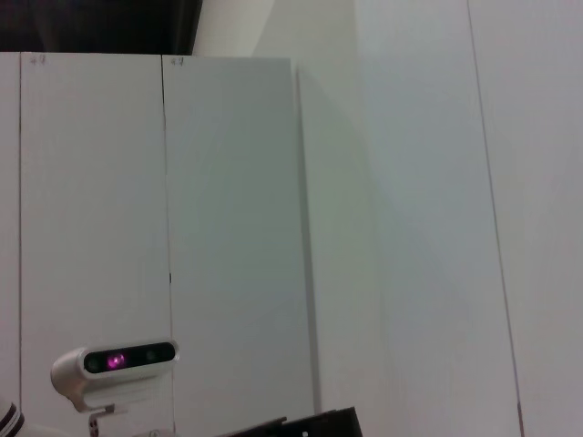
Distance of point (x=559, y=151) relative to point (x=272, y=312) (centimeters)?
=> Around 85.9 cm.
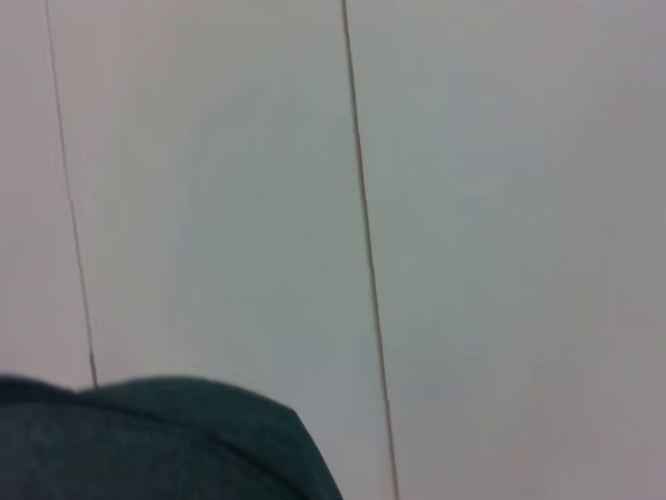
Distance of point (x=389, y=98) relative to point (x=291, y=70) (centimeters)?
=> Around 9.0 cm.
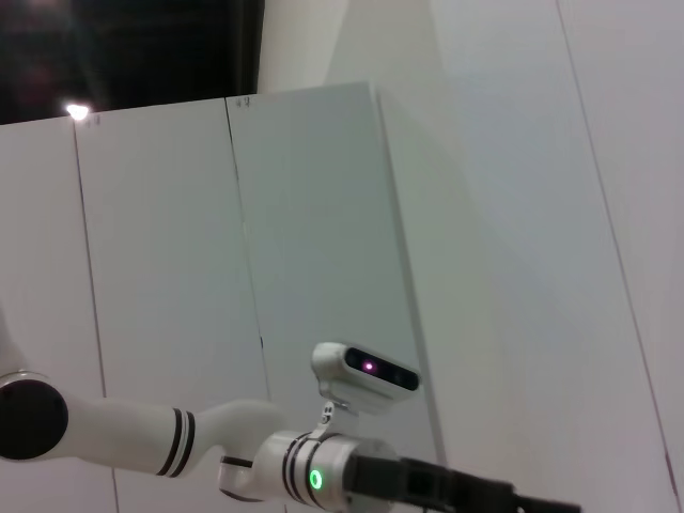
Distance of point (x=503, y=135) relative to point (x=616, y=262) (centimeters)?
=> Around 29.1 cm.
